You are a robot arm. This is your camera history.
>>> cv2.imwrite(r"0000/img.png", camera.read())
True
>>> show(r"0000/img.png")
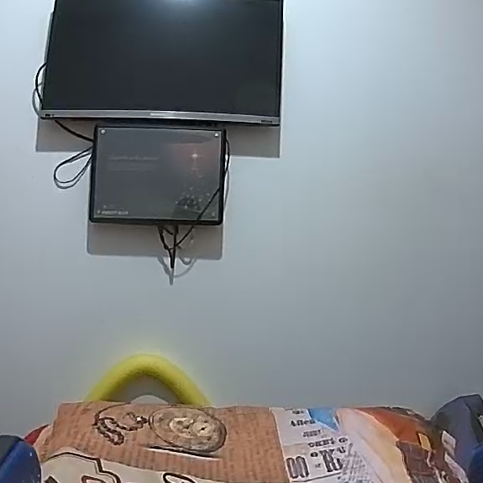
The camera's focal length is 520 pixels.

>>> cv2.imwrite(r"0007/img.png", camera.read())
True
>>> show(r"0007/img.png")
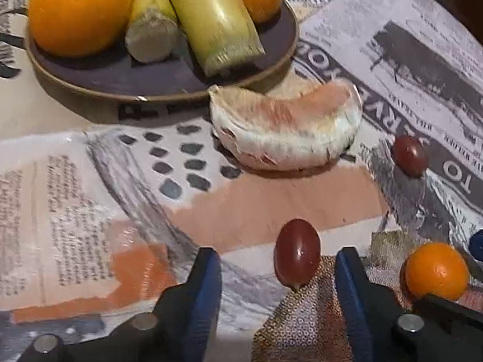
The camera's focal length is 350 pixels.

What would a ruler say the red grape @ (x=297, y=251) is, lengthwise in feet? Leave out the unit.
0.1
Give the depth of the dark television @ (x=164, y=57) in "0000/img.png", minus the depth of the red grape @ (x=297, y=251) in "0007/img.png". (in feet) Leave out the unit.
4.2
